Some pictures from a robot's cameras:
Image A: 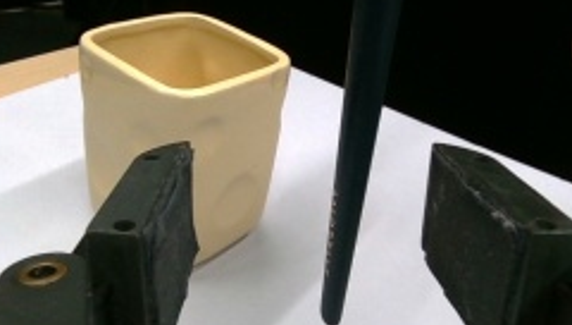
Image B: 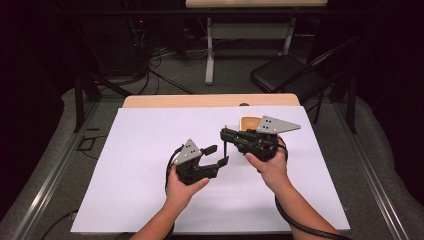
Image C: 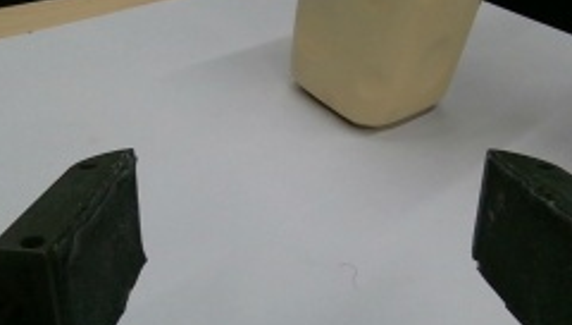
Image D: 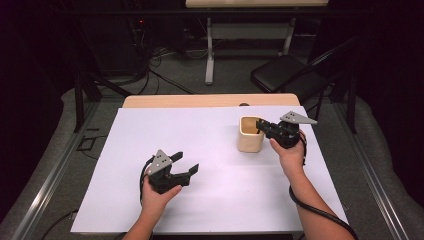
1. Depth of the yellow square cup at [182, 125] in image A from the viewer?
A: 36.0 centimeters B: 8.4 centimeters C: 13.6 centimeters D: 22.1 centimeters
D: 22.1 centimeters
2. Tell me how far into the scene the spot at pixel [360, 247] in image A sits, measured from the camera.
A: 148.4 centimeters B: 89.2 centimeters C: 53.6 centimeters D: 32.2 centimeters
D: 32.2 centimeters
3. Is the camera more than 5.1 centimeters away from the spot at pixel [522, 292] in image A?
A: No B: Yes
B: Yes
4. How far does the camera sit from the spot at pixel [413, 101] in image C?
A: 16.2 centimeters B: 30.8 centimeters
B: 30.8 centimeters
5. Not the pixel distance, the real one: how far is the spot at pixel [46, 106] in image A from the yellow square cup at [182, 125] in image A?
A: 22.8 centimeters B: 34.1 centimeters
A: 22.8 centimeters
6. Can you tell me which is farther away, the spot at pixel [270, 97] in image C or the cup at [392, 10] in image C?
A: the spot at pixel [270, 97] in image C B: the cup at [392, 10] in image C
A: the spot at pixel [270, 97] in image C
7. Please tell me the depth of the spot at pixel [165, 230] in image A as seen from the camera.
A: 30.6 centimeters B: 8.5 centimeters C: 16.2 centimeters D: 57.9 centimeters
B: 8.5 centimeters
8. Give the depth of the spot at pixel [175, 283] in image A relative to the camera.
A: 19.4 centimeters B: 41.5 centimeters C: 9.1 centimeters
C: 9.1 centimeters
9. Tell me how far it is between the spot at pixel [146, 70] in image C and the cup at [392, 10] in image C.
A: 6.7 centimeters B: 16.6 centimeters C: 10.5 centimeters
B: 16.6 centimeters
